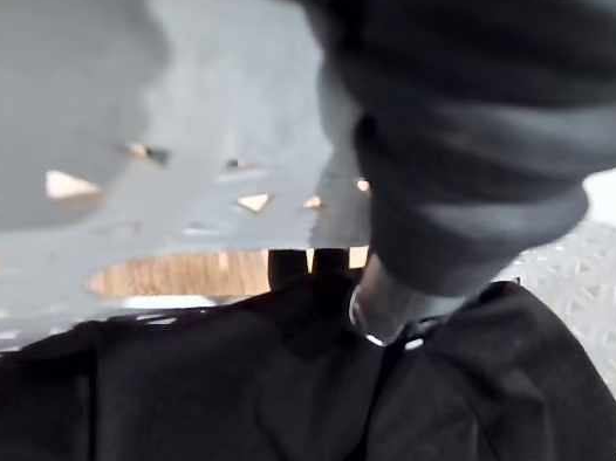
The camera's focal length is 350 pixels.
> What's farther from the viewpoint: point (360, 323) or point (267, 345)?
point (267, 345)
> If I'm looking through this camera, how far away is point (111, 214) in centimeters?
8.0 cm
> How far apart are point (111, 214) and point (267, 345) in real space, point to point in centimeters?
7.4 cm
